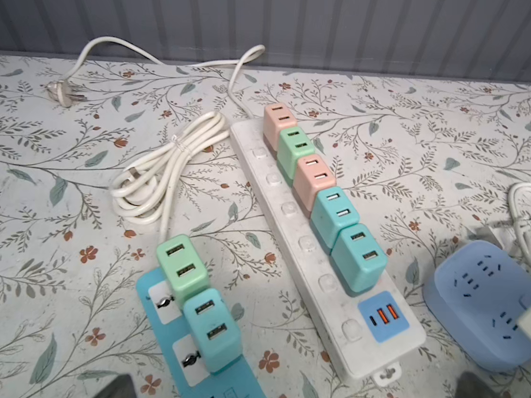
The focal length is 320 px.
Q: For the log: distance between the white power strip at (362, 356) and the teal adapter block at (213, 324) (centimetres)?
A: 12.0 centimetres.
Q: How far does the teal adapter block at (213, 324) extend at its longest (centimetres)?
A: 4.8 centimetres.
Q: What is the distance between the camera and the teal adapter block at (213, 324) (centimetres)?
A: 20.8 centimetres.
